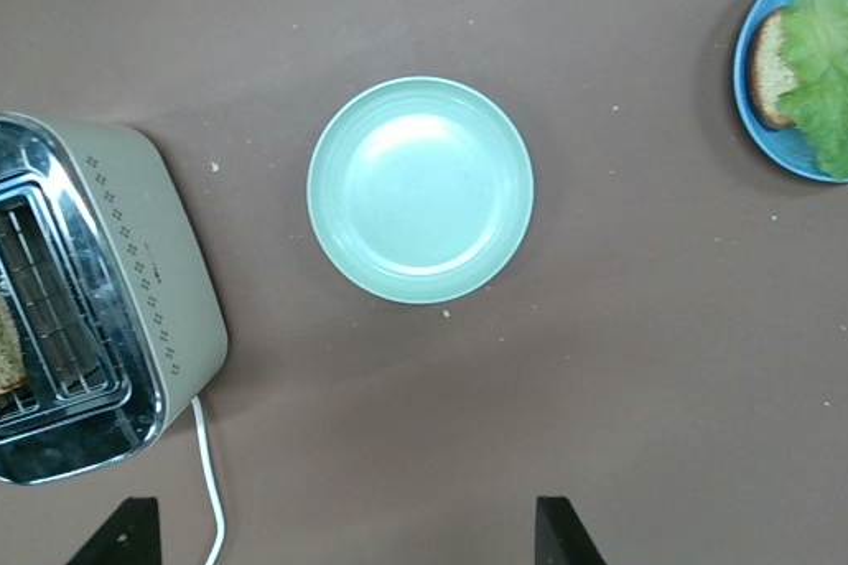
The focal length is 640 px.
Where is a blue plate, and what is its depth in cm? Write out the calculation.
Pixel: (420, 172)
Edges: (308, 190), (532, 190)
Size in the image = 532 − 308 = 224 px
Physical size ≈ 19.8 cm
Distance = focal length × physical size ÷ size in the image = 640 × 19.8 ÷ 224 = 56.6 cm
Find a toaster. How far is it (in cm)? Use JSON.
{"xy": [65, 205], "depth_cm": 41.4}
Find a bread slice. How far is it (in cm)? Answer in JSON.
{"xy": [771, 76], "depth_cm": 53.9}
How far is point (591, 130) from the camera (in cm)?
57.3
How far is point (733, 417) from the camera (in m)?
0.615
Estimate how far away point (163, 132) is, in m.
0.583
